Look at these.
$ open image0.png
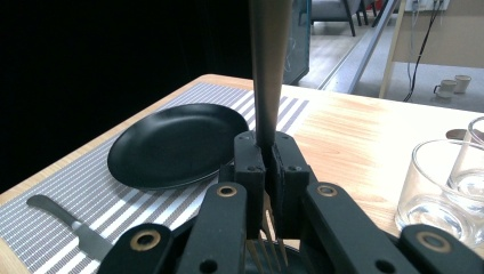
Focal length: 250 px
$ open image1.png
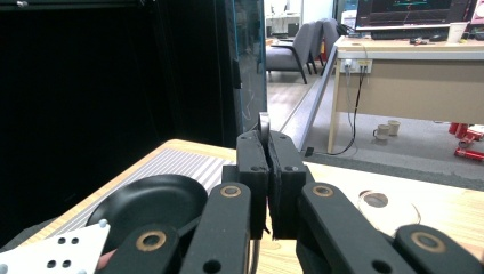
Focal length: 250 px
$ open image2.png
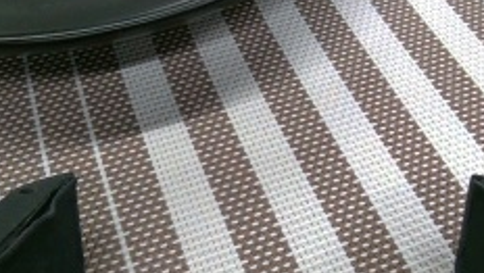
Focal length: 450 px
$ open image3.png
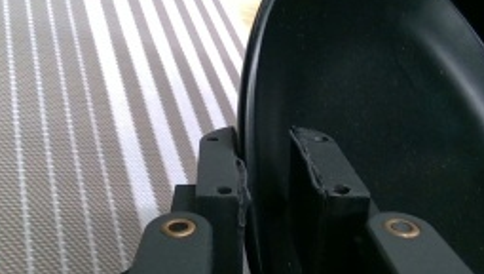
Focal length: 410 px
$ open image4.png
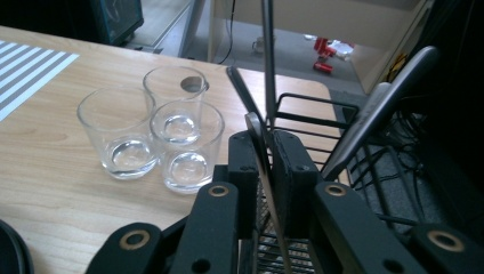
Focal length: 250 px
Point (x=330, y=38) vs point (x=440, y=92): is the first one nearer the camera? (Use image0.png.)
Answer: No.
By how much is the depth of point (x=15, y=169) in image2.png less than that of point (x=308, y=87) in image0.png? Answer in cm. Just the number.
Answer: 190
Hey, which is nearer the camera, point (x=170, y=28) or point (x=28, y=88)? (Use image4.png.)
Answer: point (x=28, y=88)
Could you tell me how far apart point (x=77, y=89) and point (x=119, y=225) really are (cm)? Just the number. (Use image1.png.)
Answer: 94
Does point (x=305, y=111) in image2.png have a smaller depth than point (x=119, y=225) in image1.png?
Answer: Yes.
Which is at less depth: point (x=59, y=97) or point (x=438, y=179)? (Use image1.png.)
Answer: point (x=59, y=97)
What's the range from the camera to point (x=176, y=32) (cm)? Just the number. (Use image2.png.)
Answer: 14
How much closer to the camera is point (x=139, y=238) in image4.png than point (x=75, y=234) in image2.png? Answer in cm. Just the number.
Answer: 3
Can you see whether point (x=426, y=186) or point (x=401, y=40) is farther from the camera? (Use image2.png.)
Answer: point (x=401, y=40)
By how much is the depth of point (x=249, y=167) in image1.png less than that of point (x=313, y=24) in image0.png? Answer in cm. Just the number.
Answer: 359
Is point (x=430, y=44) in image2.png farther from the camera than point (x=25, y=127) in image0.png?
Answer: No.
